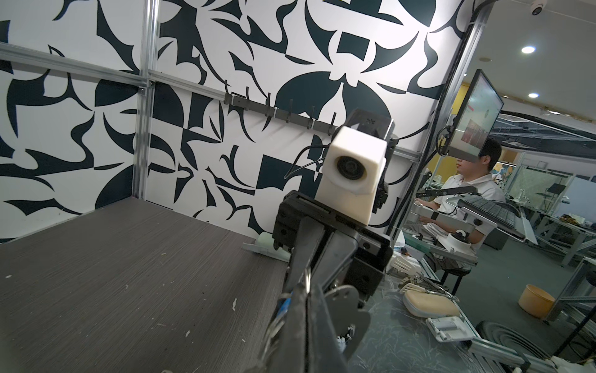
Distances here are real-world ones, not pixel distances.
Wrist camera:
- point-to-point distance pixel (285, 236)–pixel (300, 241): 4 cm.
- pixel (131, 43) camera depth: 69 cm.
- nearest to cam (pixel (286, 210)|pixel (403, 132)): Pixel (286, 210).
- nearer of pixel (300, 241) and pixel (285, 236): Pixel (300, 241).
